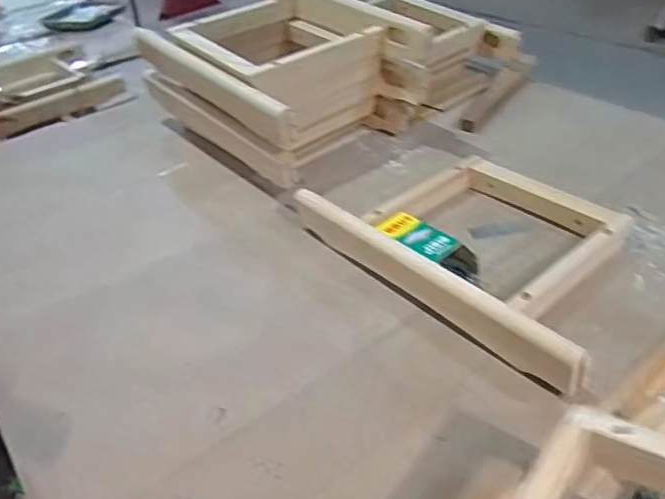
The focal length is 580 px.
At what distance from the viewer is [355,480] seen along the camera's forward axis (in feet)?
1.954

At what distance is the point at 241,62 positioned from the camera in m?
1.006

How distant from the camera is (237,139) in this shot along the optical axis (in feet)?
3.540

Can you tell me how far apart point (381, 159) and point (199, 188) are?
348mm

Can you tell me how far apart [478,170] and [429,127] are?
0.249 meters

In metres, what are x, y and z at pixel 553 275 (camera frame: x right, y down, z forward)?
(0.285, 0.033, 0.754)

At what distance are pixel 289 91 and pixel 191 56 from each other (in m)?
0.214

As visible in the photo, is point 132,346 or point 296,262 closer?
point 132,346

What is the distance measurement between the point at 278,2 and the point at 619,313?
0.886 meters

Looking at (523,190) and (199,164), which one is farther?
(199,164)

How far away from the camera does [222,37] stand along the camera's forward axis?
116.1 centimetres

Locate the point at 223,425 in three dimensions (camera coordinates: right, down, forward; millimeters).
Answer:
(-123, 199, 661)

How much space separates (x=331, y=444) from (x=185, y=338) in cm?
24.6

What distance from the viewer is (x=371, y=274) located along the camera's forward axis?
2.810 feet

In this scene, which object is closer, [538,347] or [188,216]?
[538,347]

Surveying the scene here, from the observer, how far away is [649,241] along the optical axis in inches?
34.41

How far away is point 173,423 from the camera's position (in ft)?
2.198

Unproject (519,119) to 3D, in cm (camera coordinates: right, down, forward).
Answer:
(38.3, -26.7, 119.4)

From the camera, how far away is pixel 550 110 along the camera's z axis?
1.203 meters

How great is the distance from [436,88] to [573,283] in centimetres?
66.5

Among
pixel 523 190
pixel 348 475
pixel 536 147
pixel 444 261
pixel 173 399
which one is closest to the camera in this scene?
pixel 348 475

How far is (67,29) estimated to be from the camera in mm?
2497

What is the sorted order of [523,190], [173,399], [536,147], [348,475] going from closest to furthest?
[348,475], [173,399], [523,190], [536,147]
